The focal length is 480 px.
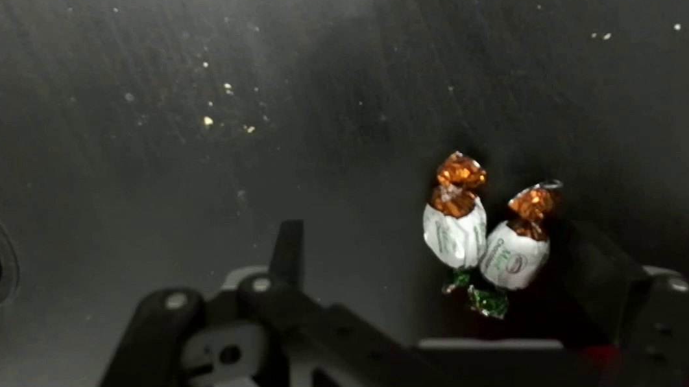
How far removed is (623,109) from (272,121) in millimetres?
114

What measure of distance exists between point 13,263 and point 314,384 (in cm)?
20.3

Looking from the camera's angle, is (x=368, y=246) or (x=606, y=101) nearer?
(x=606, y=101)

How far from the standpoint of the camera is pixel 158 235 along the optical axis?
206 millimetres

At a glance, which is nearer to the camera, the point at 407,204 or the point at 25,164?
the point at 407,204

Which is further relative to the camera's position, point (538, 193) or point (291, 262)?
point (538, 193)

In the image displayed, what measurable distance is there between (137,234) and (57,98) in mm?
64

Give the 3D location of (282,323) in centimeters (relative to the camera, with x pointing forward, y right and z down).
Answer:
(9.7, -1.3, 2.6)

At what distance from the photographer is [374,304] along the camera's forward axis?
203mm

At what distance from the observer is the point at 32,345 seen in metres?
0.262

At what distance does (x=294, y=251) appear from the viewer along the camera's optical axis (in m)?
0.134

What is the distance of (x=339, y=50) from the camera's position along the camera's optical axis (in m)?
0.154

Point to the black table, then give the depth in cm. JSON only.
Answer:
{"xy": [326, 150], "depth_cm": 17.2}

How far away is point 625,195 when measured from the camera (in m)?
0.159

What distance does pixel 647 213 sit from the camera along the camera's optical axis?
0.525ft

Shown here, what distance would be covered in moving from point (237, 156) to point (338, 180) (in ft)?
0.130

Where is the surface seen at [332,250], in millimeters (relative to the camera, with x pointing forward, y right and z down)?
(193, -5, 23)

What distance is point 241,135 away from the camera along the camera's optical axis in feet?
0.575
